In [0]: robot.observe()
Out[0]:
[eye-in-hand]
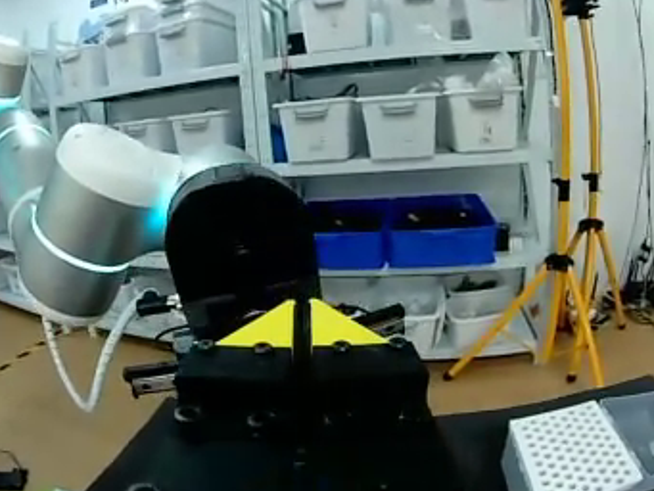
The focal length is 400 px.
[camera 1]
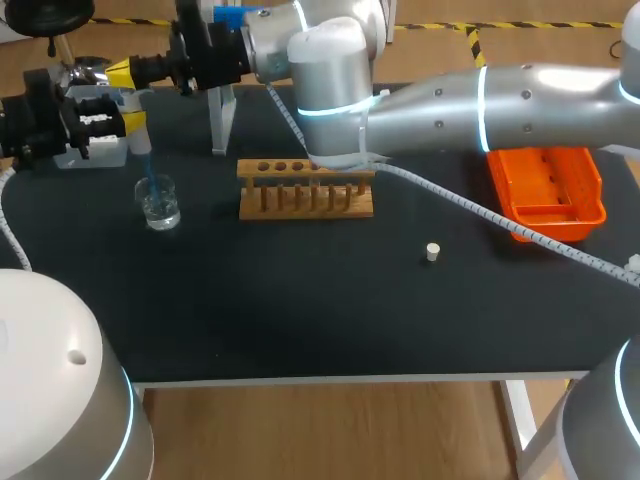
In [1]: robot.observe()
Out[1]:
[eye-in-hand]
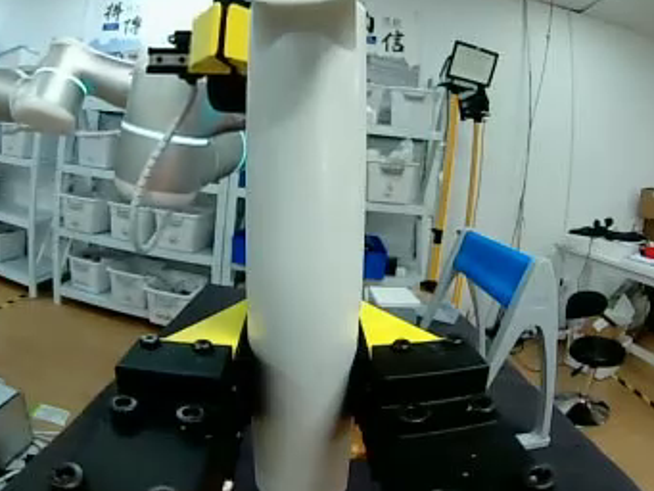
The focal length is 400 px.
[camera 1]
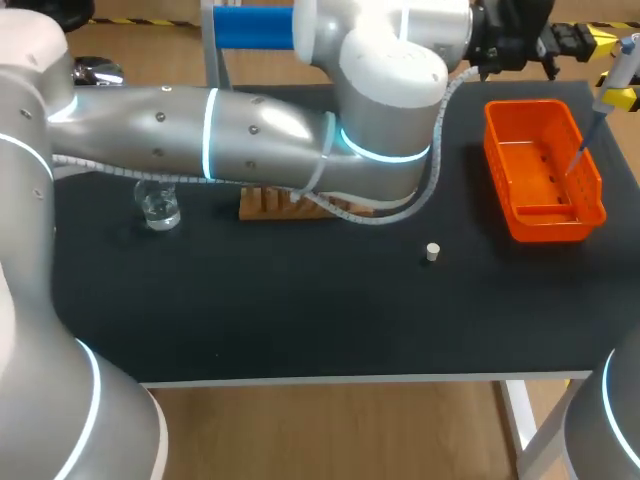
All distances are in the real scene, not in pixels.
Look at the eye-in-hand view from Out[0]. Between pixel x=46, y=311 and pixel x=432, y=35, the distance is 1.49 metres.
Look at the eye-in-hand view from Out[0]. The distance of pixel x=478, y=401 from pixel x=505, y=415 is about 1.20 metres.
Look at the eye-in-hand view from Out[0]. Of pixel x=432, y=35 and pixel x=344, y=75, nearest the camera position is pixel x=432, y=35.
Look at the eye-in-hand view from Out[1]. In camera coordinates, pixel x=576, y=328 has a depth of 2.22 metres.
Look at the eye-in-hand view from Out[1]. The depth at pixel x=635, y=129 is 2.67 metres.
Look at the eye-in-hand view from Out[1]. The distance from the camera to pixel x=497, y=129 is 2.65 metres.
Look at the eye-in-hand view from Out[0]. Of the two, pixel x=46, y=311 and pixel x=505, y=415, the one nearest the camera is pixel x=46, y=311.
